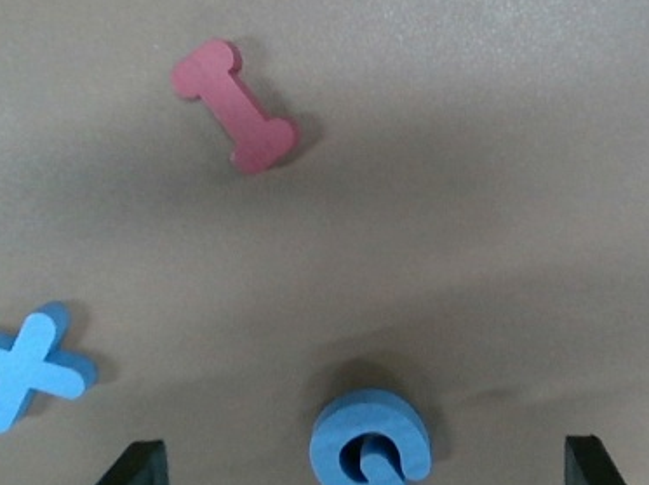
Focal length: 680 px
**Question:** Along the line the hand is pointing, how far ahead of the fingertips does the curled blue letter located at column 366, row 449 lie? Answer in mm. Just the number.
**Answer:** 9

